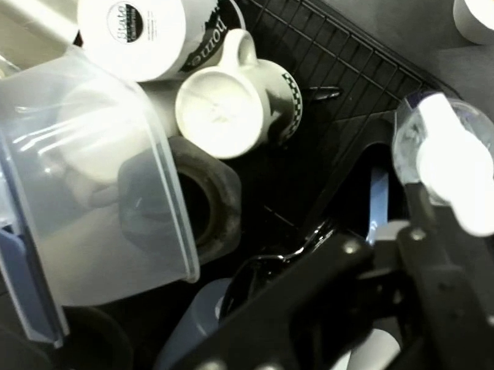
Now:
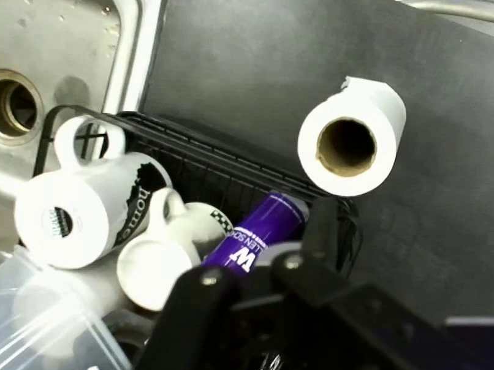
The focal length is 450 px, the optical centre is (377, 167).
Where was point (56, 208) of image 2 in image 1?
[127, 6]
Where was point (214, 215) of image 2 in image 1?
[285, 77]
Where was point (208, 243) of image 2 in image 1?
[279, 100]
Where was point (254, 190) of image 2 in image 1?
[335, 61]
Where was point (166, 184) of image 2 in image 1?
[241, 27]
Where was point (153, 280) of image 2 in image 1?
[216, 121]
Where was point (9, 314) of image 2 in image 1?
[59, 103]
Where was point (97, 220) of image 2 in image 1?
[173, 29]
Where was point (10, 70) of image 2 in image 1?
out of view
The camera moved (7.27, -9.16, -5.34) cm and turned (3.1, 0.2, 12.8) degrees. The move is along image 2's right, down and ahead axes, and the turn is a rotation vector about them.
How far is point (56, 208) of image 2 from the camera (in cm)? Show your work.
Match in image 1: (127, 6)
Lens distortion: small
Corrected for the turn = (127, 6) rotated by (-3.1, -0.2, -12.8) degrees = (102, 91)
Disparity in y = 91 - 208 = -117 px
Pixels from centre = 91 - 167 = -76 px
Depth = (focal length * move down - pixels from centre * move ahead) / disparity = (450 * (-9.16) - (-76) * (-5.34)) / (-117) = (-4122 - 405.84) / (-117) = -4527.84 / (-117) = 38.7 cm
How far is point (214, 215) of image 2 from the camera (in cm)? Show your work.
Match in image 1: (285, 77)
Lens distortion: small
Corrected for the turn = (285, 77) rotated by (-3.1, -0.2, -12.8) degrees = (269, 124)
Disparity in y = 124 - 215 = -91 px
Pixels from centre = 124 - 167 = -43 px
Depth = (focal length * move down - pixels from centre * move ahead) / disparity = (450 * (-9.16) - (-43) * (-5.34)) / (-91) = (-4122 - 229.62) / (-91) = -4351.62 / (-91) = 47.8 cm
